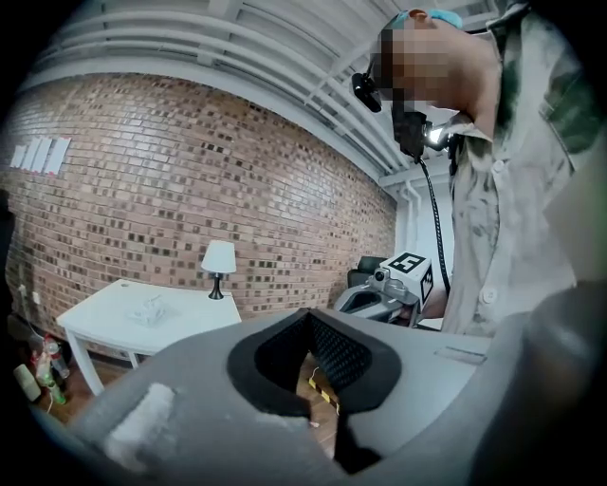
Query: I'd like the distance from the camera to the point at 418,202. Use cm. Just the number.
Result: 197.2
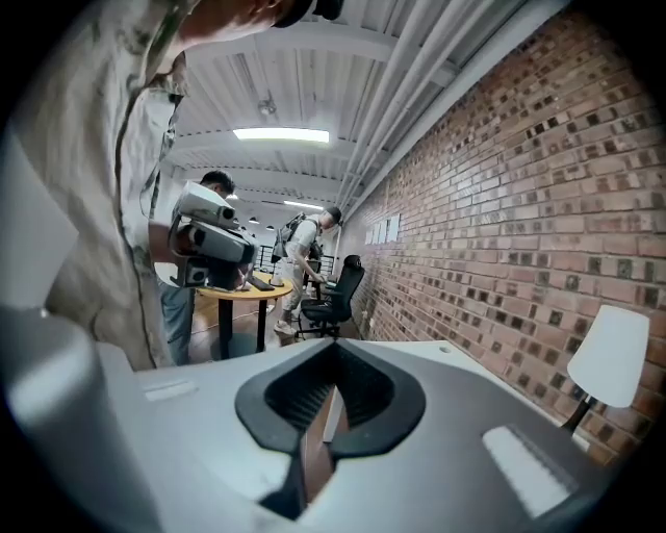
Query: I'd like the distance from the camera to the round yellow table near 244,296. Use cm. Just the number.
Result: 92.8
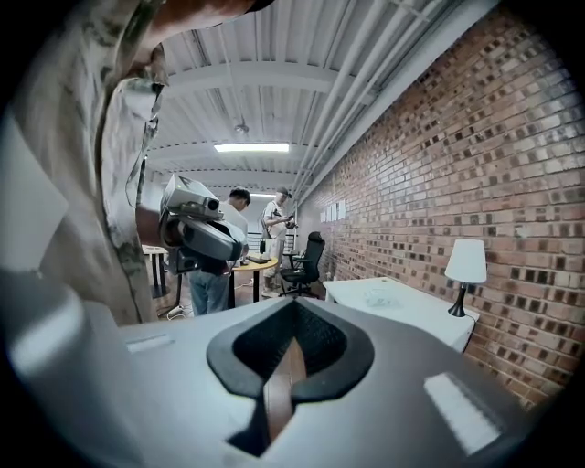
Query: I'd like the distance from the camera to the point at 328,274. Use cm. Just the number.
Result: 234.6
